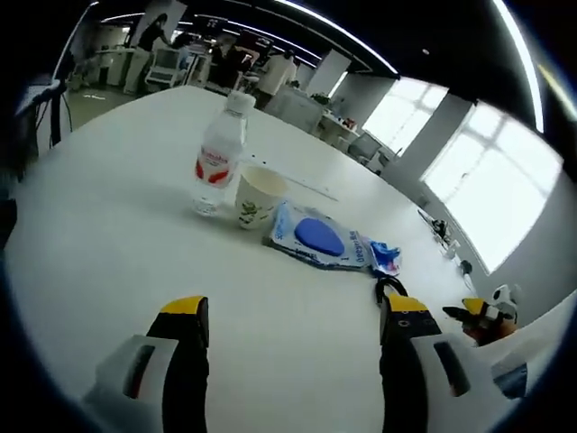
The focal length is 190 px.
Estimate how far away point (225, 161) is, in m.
0.207
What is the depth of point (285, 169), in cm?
51.4
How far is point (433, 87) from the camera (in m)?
2.348
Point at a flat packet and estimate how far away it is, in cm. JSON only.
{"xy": [318, 239], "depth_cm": 34.5}
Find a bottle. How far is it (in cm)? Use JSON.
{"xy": [220, 153], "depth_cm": 19.9}
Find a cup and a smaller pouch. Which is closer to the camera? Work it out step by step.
Cup: at (255, 197), depth ≈ 24.5 cm
Smaller pouch: at (384, 256), depth ≈ 40.3 cm
Depths: 24.5 < 40.3
Answer: cup
